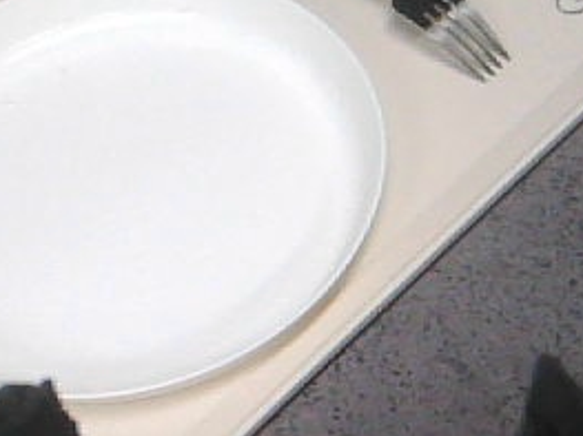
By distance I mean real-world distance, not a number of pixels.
Measured point to point, the point at (156, 131) and the point at (530, 277) are 0.143 metres apart.
The point at (12, 147) lies at roughly 0.396 metres from the camera.
Seen from the camera, the point at (100, 18) lies at a depth of 0.424 metres.
The point at (224, 87) appears at a camera distance of 0.404 metres.
Along the camera's viewing axis, the point at (247, 187) is 0.377 metres out.
The 3D distance between the point at (224, 87) and the point at (114, 131) comes to 0.044 metres.
The vector from the point at (100, 18) to the point at (12, 147) has a length of 0.065 metres.
